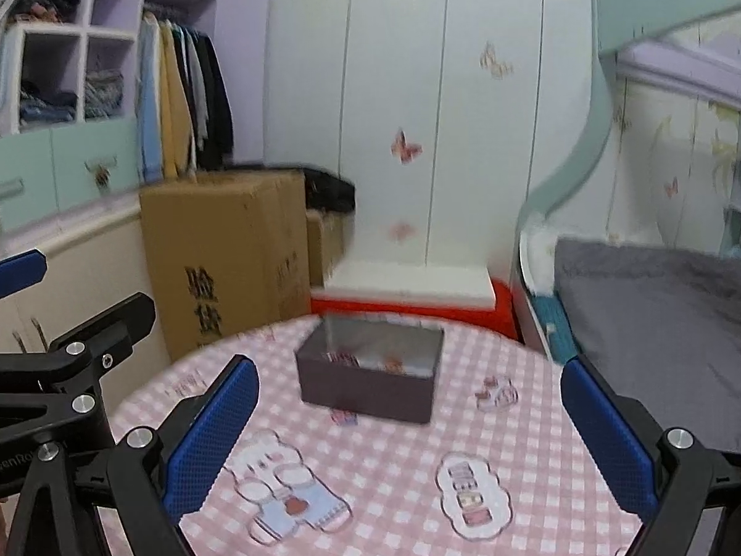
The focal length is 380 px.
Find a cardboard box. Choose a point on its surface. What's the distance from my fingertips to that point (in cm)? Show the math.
Where the fingertips would meet: at (412, 356), depth ≈ 12.9 cm
Cardboard box: at (325, 226), depth ≈ 134.9 cm
Forward = object depth - fingertip depth = 134.9 - 12.9 = 122.0 cm
Right of the fingertips ≈ -30.1 cm
Down from the fingertips ≈ -12.3 cm
Straight-line distance = sqrt(forward^2 + right^2 + down^2) = sqrt(122.0^2 + (-30.1)^2 + (-12.3)^2) = 126.3 cm
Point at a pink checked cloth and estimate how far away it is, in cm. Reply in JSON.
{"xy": [476, 530], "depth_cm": 24.0}
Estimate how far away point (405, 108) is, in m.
1.450
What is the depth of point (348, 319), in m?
0.441
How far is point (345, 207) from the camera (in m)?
1.429
